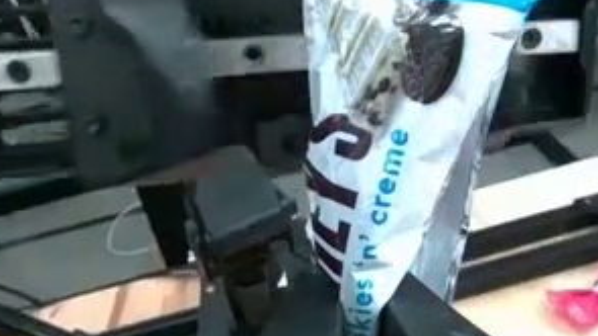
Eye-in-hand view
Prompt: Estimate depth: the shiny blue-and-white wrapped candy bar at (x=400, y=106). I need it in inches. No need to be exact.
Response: 3

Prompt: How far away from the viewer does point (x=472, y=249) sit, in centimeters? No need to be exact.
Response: 64

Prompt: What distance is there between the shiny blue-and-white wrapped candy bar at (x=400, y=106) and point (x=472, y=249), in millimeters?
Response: 580

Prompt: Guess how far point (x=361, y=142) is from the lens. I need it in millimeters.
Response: 87

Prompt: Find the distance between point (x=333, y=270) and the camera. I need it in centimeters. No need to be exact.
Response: 9

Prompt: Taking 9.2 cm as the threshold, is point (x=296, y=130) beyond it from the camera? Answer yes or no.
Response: yes

